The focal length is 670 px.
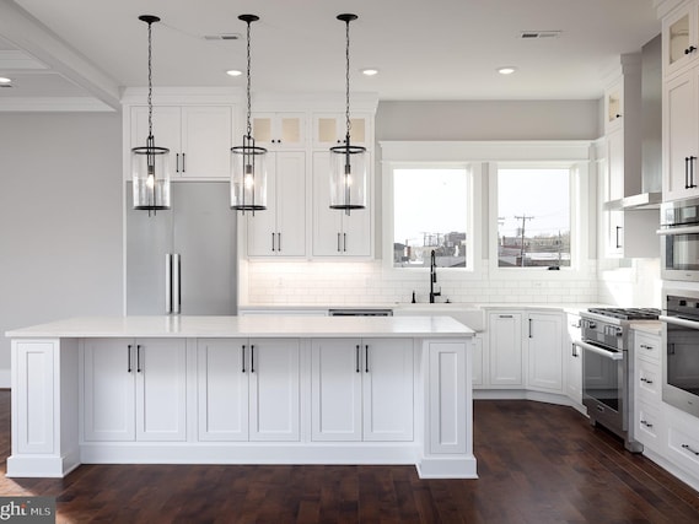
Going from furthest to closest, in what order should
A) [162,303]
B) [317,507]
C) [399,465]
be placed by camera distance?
[162,303]
[399,465]
[317,507]

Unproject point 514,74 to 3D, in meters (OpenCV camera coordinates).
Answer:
(1.48, -1.69, 5.98)

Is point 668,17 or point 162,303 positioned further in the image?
point 162,303

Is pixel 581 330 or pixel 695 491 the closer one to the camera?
pixel 695 491

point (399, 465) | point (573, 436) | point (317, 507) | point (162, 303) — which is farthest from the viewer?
point (162, 303)

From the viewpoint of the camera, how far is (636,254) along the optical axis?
5.63 meters

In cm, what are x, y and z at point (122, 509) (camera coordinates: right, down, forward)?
(-122, 134, 362)

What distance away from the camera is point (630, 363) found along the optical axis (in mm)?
4751

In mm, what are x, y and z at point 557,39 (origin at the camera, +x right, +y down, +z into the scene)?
(1579, -1691, 5046)

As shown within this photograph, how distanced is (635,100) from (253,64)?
3243mm

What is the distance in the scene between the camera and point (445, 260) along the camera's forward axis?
7.12 meters

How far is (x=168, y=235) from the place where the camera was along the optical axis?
251 inches

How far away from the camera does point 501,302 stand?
6968 millimetres

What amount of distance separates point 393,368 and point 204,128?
3360 millimetres

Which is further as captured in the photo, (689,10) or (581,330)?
(581,330)

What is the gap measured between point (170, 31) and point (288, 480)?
3259mm

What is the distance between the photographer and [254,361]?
4.44 meters

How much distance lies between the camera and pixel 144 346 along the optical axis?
14.6 feet

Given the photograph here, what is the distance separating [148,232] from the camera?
637 centimetres

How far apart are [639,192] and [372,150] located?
253cm

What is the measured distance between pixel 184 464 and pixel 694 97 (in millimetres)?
3906

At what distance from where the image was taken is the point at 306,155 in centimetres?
672

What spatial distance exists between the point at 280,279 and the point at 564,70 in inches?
136
